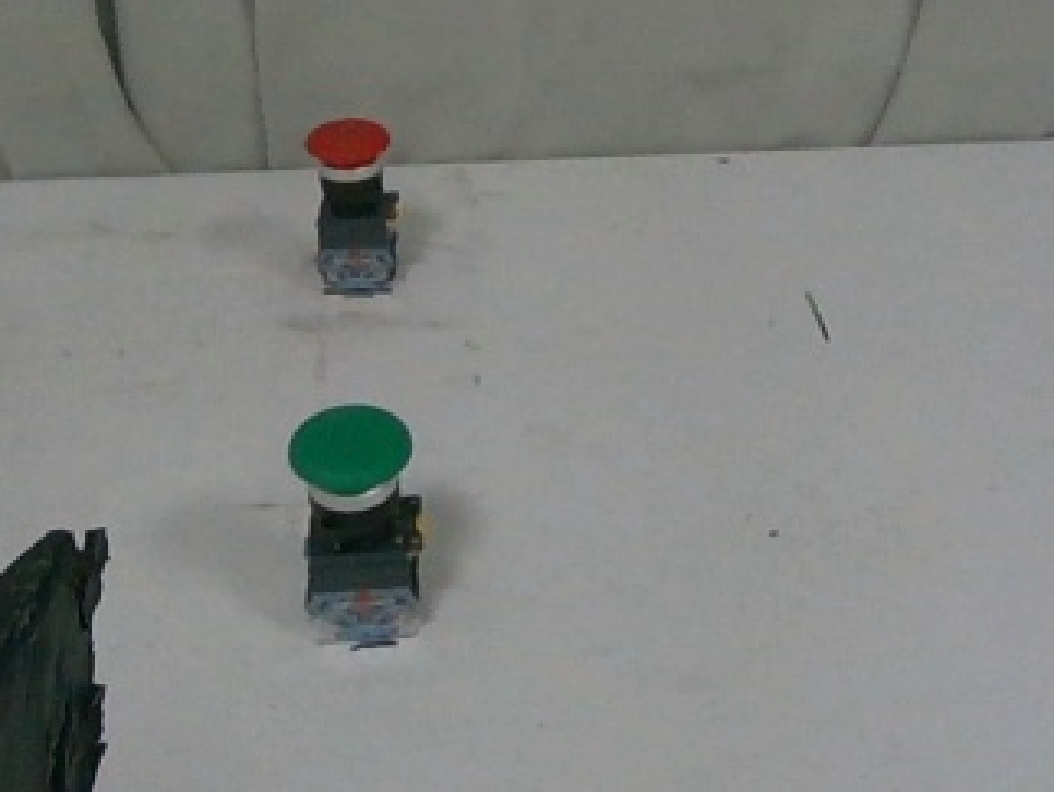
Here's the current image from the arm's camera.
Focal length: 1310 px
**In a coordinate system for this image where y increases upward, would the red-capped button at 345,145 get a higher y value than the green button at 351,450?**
Yes

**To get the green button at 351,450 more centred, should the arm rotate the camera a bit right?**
No

